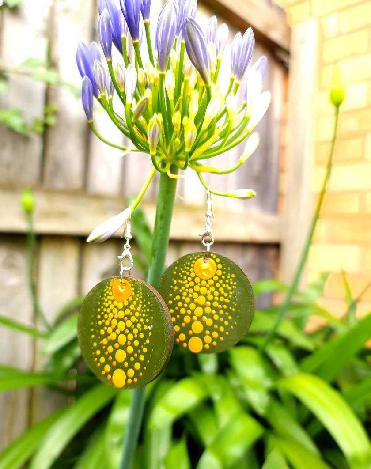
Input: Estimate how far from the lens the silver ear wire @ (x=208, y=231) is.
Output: Roughly 0.273m
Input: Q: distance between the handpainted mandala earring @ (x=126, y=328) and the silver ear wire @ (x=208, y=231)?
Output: Roughly 0.061m
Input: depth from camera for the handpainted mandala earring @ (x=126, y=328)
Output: Roughly 0.248m
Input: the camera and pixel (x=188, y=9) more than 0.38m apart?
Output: No
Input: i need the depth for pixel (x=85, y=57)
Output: Roughly 0.258m
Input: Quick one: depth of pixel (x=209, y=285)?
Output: Roughly 0.273m
